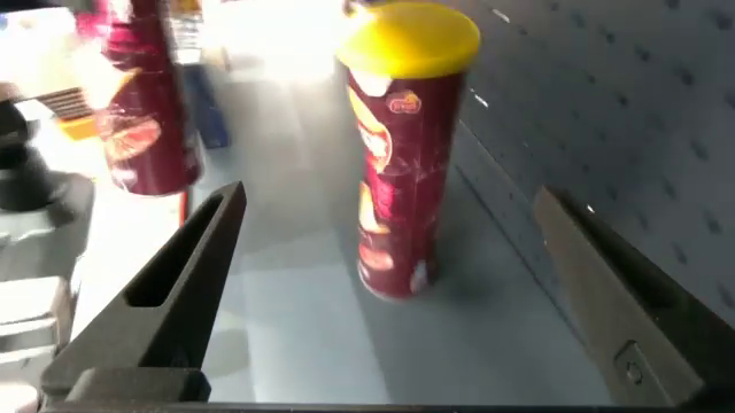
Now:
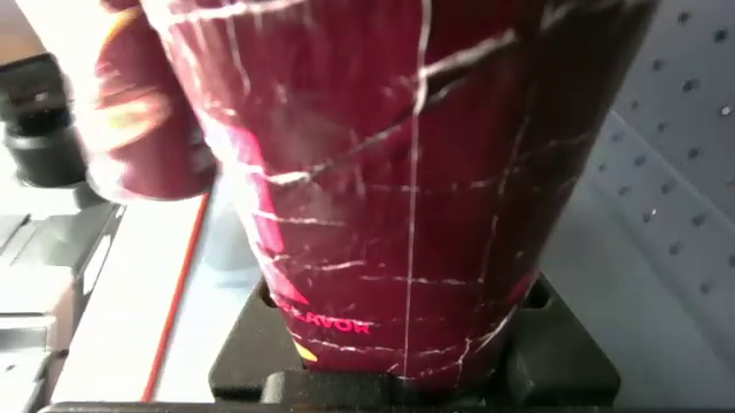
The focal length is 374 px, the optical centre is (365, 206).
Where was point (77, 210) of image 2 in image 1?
[52, 228]
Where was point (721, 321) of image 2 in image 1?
[513, 229]
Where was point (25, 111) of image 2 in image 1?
[1, 147]
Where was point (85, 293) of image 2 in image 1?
[73, 296]
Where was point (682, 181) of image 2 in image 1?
[489, 153]
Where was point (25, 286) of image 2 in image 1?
[22, 296]
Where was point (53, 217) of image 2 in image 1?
[30, 237]
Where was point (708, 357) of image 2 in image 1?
[512, 251]
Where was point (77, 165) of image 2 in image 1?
[45, 191]
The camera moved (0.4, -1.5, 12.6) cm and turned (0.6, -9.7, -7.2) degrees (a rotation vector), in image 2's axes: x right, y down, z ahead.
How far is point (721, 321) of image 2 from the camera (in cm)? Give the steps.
Match in image 1: (513, 229)
Lens distortion: small
With the camera's turn undone = (513, 229) rotated by (-0.6, 9.7, 7.2) degrees = (587, 259)
Disparity in x = 587 − 721 = -134 px
Pixels from centre = 587 − 365 = 222 px
Depth = (focal length × move right − pixels from centre × move ahead) / disparity = (374 × 0.4 − 222 × 12.6) / (-134) = (149.6 − 2797.2) / (-134) = -2647.6 / (-134) = 19.8 cm
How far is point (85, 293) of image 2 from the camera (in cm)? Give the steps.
Match in image 1: (73, 296)
Lens distortion: small
With the camera's turn undone = (73, 296) rotated by (-0.6, 9.7, 7.2) degrees = (155, 261)
Disparity in x = 155 − 85 = 70 px
Pixels from centre = 155 − 365 = -210 px
Depth = (focal length × move right − pixels from centre × move ahead) / disparity = (374 × 0.4 − (-210) × 12.6) / 70 = (149.6 − (-2646)) / 70 = 2795.6 / 70 = 39.9 cm
